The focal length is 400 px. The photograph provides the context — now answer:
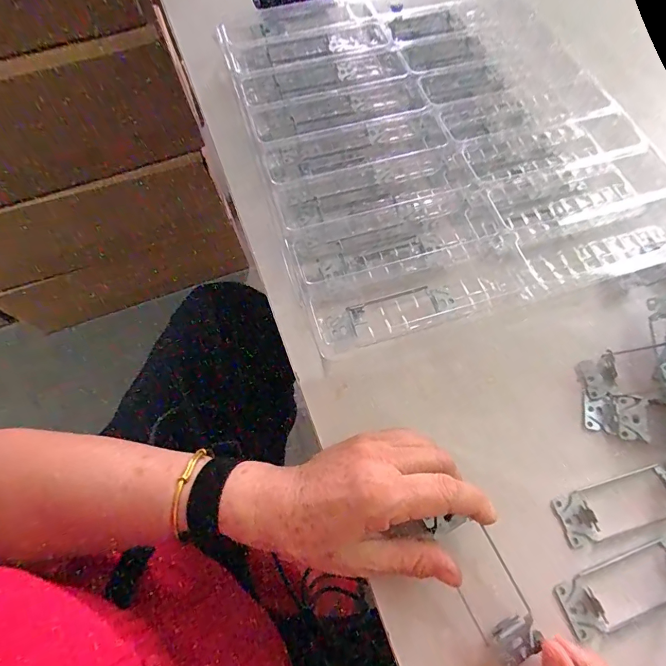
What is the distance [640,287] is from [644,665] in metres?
0.29

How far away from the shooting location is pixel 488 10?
18.86 inches

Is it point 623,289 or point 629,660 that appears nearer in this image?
point 629,660

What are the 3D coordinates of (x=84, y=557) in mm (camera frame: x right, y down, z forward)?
(-156, 142, 262)

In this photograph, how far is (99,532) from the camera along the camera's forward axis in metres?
0.27

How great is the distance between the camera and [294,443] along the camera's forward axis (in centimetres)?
35.8

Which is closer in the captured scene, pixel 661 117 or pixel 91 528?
pixel 91 528

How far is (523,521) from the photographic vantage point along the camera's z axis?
0.28 metres

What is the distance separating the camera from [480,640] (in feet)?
0.82

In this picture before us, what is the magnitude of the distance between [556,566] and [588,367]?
0.512ft

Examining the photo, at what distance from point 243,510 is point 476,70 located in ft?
1.56

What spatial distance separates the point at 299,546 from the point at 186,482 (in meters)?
0.09

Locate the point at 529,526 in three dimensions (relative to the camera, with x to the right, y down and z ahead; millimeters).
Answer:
(143, 141, 282)

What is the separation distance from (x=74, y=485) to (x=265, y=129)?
345mm

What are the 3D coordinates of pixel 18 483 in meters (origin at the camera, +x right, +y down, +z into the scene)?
(-0.204, 0.099, 0.275)

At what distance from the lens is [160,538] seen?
280 mm

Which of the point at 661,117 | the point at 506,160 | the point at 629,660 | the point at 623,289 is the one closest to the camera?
the point at 629,660

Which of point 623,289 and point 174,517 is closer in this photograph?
point 174,517

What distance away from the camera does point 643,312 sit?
0.34m

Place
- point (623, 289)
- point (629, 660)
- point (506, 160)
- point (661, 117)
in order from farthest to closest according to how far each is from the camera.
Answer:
point (661, 117) > point (506, 160) > point (623, 289) > point (629, 660)

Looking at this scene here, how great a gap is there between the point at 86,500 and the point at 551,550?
0.32 m

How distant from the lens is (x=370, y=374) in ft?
1.09

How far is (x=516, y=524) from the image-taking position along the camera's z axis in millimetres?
283
